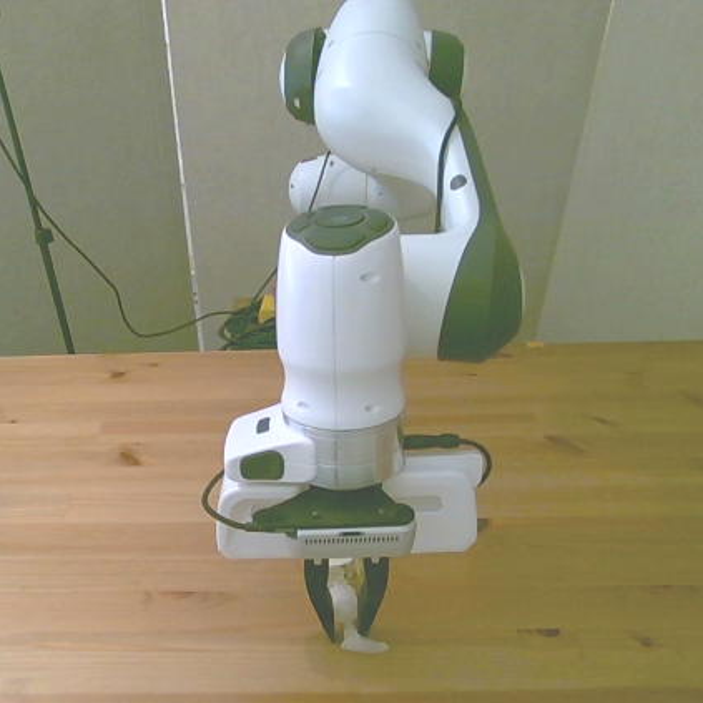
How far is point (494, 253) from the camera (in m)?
0.457
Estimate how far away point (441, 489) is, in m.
0.473
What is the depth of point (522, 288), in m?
0.467
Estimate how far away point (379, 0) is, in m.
0.622
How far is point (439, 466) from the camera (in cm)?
46.8
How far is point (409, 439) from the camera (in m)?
0.473
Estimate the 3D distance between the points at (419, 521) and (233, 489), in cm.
14.1
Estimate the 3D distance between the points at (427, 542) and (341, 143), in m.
0.370
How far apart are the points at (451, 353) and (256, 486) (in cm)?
17.5
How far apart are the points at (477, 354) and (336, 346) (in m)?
0.136
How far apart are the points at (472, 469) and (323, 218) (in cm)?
21.4
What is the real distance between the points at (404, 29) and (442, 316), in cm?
31.9
